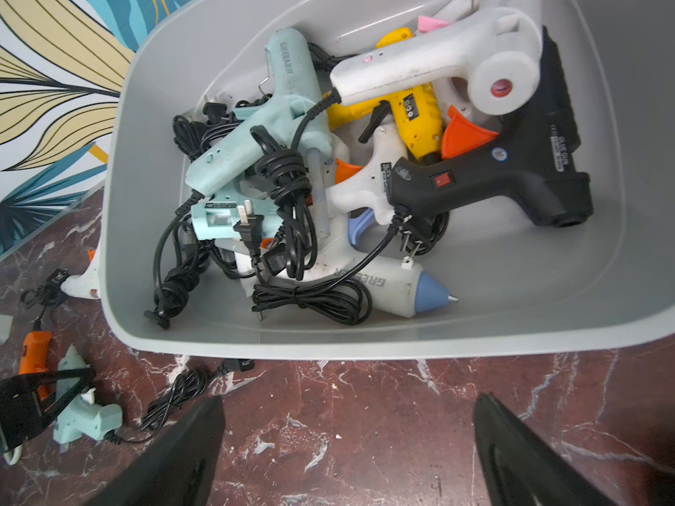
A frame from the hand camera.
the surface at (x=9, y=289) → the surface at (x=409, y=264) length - 0.73 m
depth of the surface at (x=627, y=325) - 0.13 m
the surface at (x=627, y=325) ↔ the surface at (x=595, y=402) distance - 0.11 m
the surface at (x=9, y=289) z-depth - 0.54 m
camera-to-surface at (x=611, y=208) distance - 0.20 m
